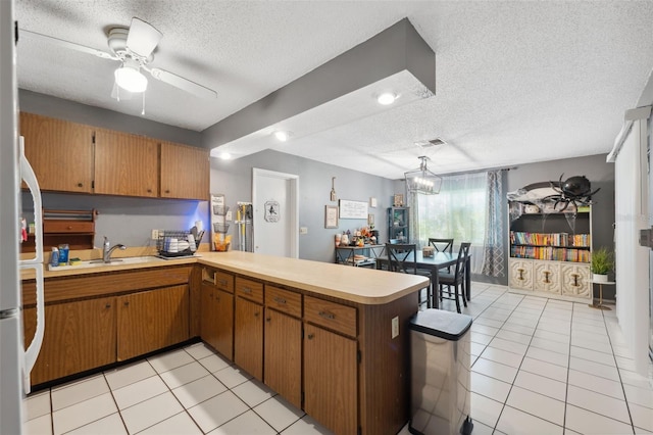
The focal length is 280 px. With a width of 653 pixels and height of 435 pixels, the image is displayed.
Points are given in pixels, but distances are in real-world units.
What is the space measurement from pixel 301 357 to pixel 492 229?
16.8ft

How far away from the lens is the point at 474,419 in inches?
71.8

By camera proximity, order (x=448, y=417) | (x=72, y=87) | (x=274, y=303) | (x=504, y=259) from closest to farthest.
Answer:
(x=448, y=417), (x=274, y=303), (x=72, y=87), (x=504, y=259)

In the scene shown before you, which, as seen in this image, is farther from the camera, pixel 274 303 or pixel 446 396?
pixel 274 303

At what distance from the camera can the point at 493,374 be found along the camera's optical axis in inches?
92.4

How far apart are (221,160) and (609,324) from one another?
541 cm

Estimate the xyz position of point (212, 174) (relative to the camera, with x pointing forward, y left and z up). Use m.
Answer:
(3.59, 1.48, 0.56)

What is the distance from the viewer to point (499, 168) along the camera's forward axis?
5.52m

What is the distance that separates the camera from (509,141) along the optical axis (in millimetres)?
3848

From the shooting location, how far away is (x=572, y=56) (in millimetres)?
1935

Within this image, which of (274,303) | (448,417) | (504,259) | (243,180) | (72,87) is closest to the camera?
(448,417)

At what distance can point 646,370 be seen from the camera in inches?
91.0

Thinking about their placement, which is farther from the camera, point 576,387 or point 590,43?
point 576,387

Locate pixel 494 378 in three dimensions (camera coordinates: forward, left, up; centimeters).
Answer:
(229, -139, -133)

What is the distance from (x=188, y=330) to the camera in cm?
280

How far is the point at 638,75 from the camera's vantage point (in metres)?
2.15

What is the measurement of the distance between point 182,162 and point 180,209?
1.96ft

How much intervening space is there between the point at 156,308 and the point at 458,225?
5.65 meters

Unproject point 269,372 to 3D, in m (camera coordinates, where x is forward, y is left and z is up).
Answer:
(2.00, 0.41, -1.12)

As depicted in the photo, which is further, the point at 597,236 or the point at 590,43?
the point at 597,236

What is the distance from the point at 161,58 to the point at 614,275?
21.1 feet

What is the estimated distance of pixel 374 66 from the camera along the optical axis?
1.74 metres

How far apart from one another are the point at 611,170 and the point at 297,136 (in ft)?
17.1
